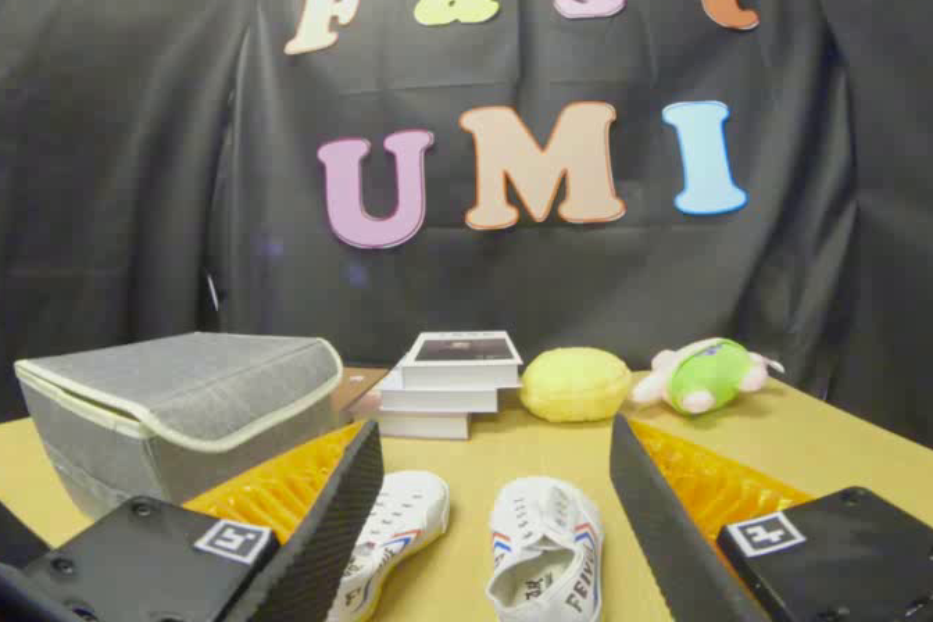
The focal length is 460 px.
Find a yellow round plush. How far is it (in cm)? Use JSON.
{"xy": [578, 376], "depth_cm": 64.2}
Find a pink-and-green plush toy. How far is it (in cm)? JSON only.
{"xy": [712, 370], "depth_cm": 58.8}
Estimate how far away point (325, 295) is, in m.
1.191
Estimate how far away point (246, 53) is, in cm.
124.3
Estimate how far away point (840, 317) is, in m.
0.902
